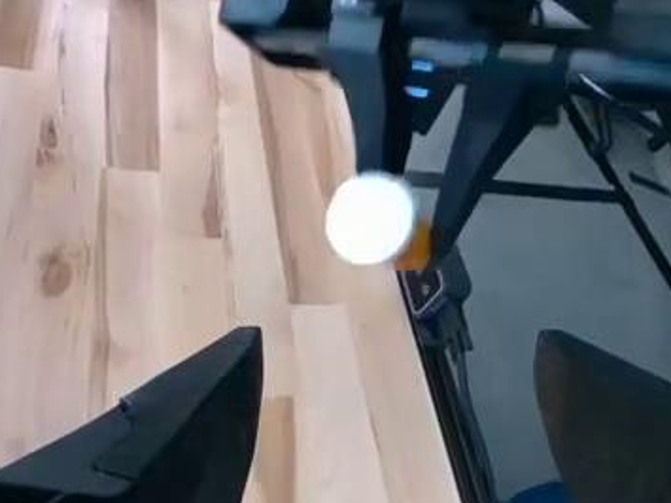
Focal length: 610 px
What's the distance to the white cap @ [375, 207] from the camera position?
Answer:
Approx. 197 millimetres.
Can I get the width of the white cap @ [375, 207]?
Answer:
Approx. 30 millimetres.
